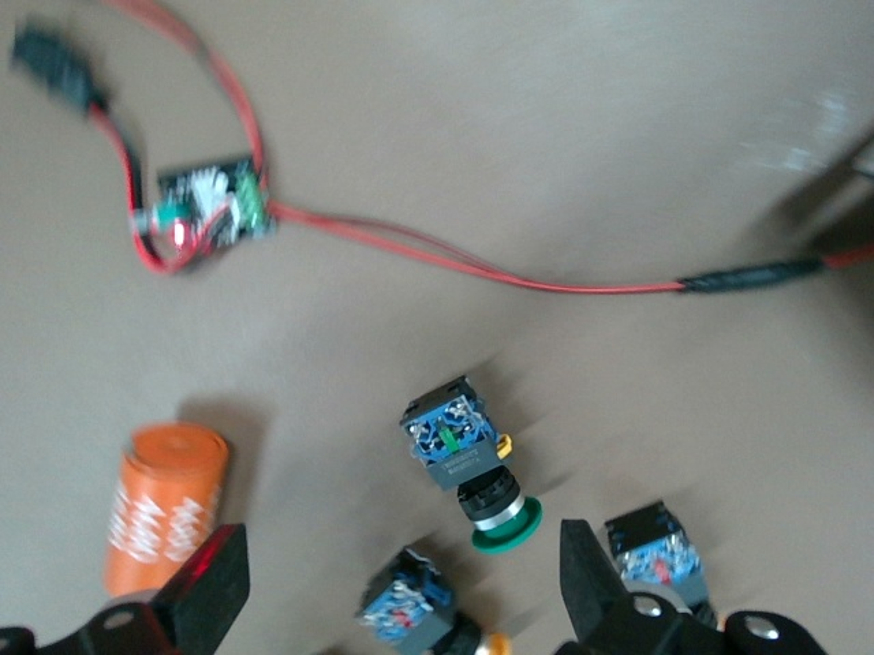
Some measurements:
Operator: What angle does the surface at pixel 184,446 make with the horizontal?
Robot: 84 degrees
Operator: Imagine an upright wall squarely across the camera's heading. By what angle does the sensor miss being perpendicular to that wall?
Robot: 15 degrees
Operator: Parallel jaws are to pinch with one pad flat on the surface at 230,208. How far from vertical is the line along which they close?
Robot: 4 degrees
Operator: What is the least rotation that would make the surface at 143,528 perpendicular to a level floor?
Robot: 87 degrees
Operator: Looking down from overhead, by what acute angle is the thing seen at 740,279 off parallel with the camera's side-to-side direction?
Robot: 9 degrees
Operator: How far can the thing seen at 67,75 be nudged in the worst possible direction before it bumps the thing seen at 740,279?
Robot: 27 centimetres
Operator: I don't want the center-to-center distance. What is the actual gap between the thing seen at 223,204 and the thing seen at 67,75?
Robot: 3 centimetres
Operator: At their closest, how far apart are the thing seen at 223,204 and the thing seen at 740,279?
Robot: 19 centimetres
